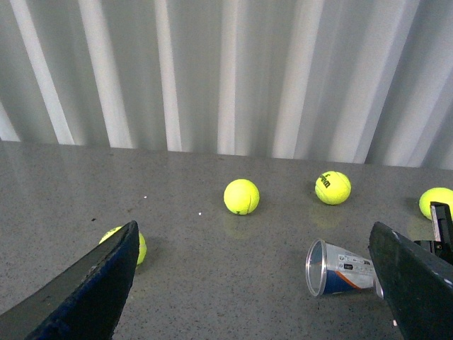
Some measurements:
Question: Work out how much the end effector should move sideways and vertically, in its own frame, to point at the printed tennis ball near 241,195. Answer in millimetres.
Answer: It's 20 mm right and 222 mm down.

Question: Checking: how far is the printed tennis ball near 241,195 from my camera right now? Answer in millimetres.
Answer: Roughly 518 mm from the viewpoint.

